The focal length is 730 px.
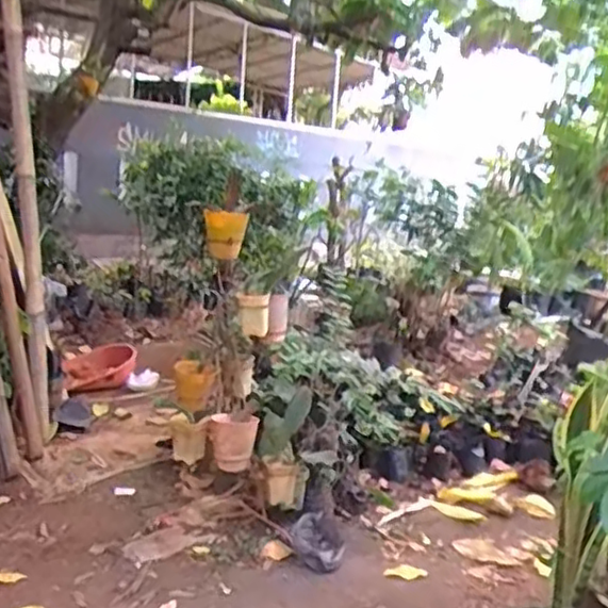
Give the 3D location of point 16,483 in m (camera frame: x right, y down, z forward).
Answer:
(-0.843, 0.528, 2.110)

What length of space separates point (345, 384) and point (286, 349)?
44.3 cm

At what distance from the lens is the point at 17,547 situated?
1.79 meters

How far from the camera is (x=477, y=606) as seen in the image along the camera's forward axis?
5.330ft

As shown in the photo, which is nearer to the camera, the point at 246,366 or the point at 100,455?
the point at 246,366

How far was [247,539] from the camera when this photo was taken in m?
1.80

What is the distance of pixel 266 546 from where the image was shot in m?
1.75

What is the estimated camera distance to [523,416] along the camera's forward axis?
2.69 m

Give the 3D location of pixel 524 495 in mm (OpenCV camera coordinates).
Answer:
(655, 570, 2169)

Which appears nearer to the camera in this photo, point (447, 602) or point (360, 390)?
point (447, 602)

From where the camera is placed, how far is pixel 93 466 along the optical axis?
7.537ft

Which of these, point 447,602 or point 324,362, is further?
point 324,362

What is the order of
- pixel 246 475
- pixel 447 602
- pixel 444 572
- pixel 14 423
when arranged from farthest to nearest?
pixel 14 423, pixel 246 475, pixel 444 572, pixel 447 602

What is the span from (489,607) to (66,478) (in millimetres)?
1279

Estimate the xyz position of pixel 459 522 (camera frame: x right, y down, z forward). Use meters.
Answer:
(0.439, 0.617, 2.058)

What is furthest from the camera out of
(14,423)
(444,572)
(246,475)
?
(14,423)

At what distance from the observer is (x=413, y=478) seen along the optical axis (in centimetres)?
219.3

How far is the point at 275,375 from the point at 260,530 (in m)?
0.69

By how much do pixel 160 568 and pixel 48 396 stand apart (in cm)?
104.5

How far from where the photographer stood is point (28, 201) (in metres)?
2.32

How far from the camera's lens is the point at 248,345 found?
1.80m

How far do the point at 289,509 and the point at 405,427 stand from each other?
0.63 metres

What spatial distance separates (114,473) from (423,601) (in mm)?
1102
